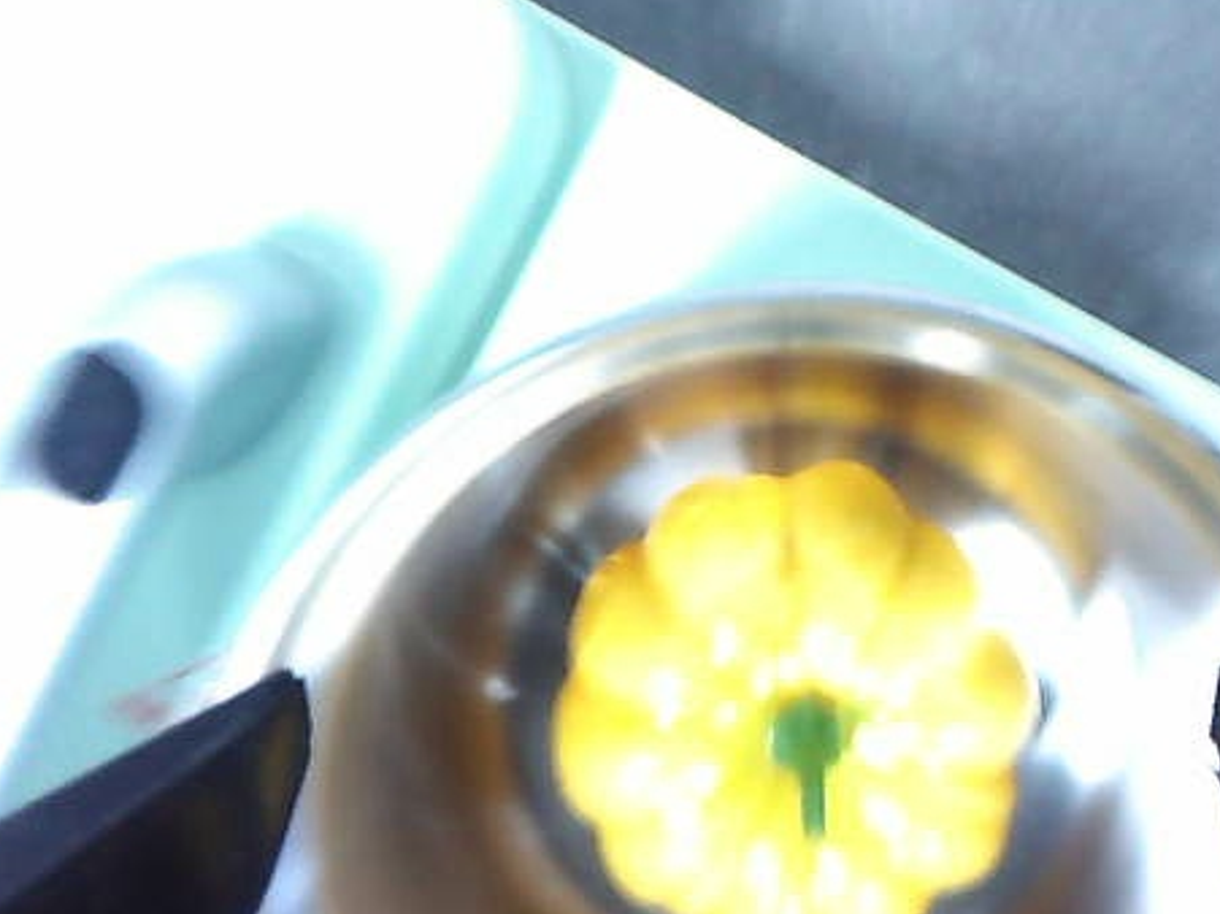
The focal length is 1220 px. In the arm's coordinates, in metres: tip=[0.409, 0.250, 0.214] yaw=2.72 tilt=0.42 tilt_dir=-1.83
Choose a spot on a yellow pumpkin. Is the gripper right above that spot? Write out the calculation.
Yellow pumpkin: pixel (796, 753)
Spot straight below the gripper: (790, 627)
Offset right in the picture ~ 0.001 m
Offset up in the picture ~ -0.019 m
Picture right, in the arm's axes = (cos(yaw), sin(yaw)) = (cos(2.72), sin(2.72)) = (-0.912, 0.409)
Picture up, in the arm's axes = (-sin(yaw), cos(yaw)) = (-0.409, -0.912)
Move = offset right * picture right + offset up * picture up = 0.001 * (-0.912, 0.409) + (-0.019) * (-0.409, -0.912) = (0.007, 0.018) m
Target = tip + move = (0.409, 0.250) + (0.007, 0.018) = (0.416, 0.268) m
Length of the move = sqrt(0.007**2 + 0.018**2) = 0.019 m
Lined up (within 0.02 m)? 0.019 < 0.02, so yes
